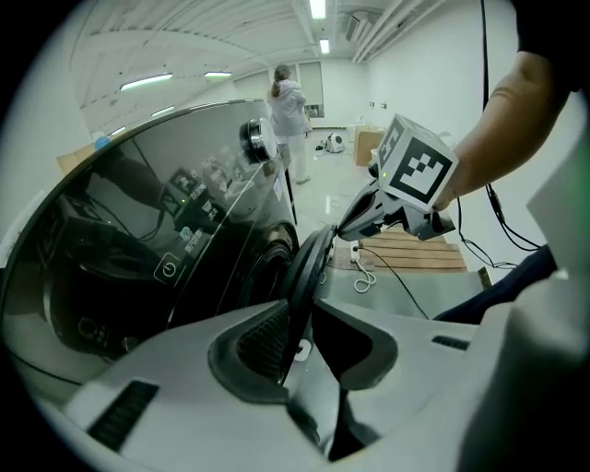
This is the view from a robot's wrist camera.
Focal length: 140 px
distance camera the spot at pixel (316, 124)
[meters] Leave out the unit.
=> 4.287
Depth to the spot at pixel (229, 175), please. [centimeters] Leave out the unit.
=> 12.4
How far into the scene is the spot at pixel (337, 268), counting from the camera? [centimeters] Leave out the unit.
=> 85.1
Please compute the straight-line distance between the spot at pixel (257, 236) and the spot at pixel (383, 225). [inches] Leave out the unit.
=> 7.0
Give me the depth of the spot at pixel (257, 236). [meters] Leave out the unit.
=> 0.186
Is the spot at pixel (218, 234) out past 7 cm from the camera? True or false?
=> True
